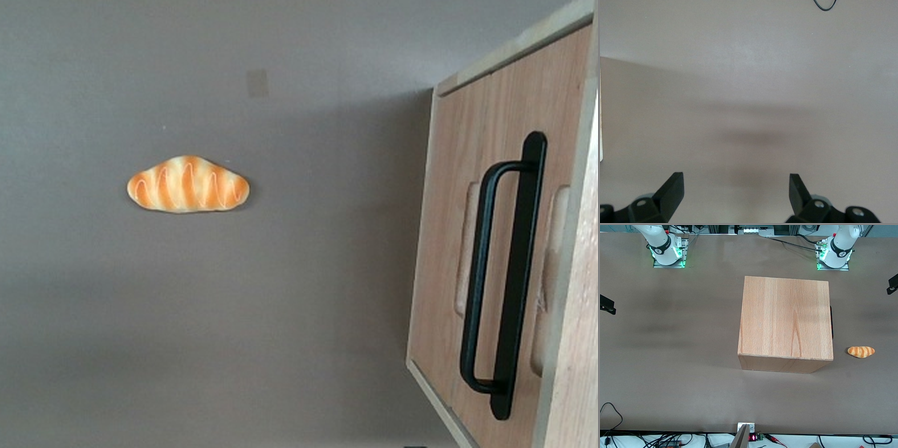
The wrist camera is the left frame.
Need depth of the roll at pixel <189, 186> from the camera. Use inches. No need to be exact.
23
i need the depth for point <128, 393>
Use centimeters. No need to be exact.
63
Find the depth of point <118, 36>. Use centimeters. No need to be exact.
59
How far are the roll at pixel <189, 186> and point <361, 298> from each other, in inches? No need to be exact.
10
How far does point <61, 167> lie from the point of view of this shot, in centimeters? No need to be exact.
60
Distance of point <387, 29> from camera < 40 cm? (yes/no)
No.
